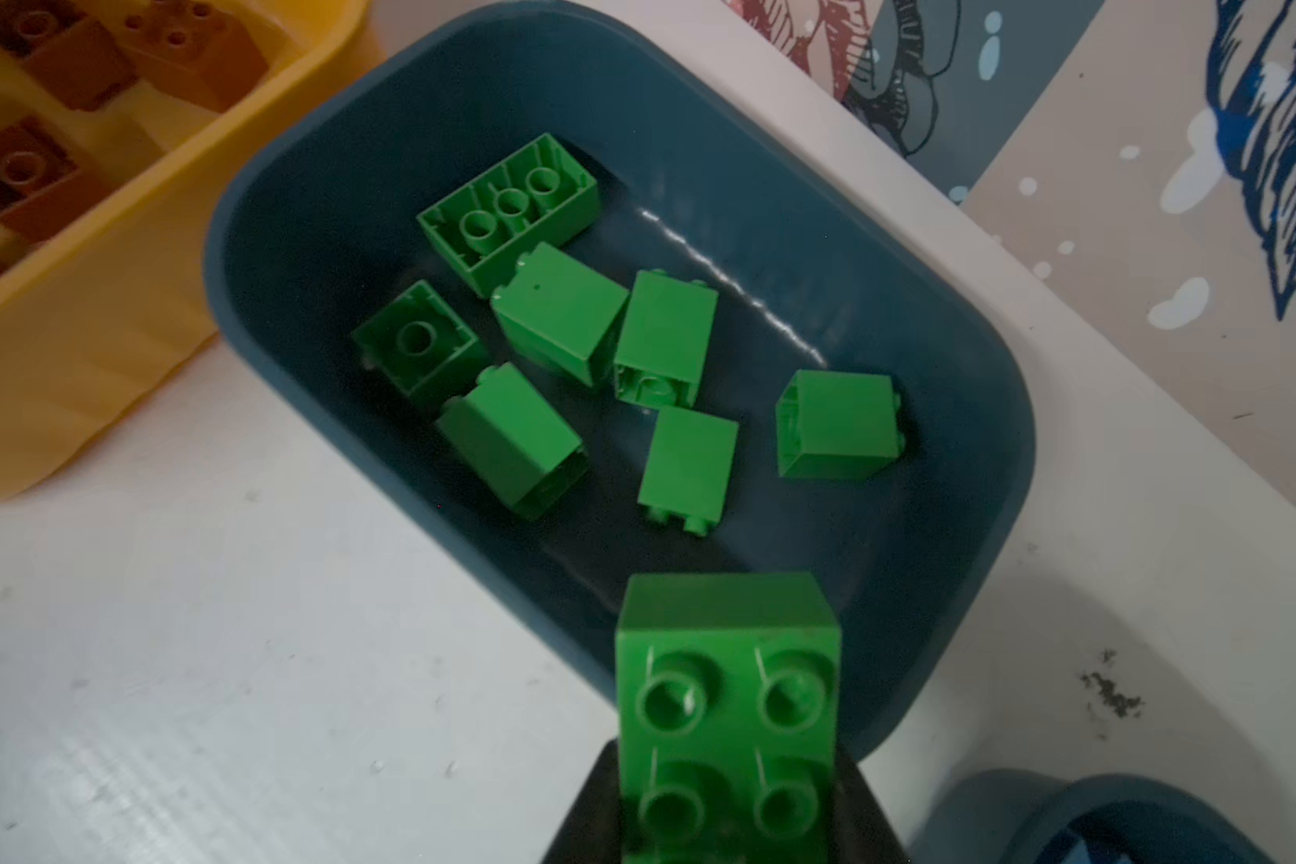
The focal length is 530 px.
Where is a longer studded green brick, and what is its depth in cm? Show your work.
Location: (730, 646)
Opposite edges: (619, 758), (832, 757)
Apparent span = √((832 - 619)² + (758 - 757)²) = 213 px
Actual span ≈ 3.0 cm
Distance = focal length × actual span / apparent span = 530 × 3.0 / 213 = 7.5 cm
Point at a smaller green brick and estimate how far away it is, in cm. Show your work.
Location: (520, 446)
Opposite edges: (470, 392), (563, 494)
Apparent span = √((563 - 470)² + (494 - 392)²) = 138 px
Actual span ≈ 4.7 cm
Distance = focal length × actual span / apparent span = 530 × 4.7 / 138 = 18.1 cm
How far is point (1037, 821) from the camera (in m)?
0.148
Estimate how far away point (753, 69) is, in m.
0.284
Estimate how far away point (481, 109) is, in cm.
20.2
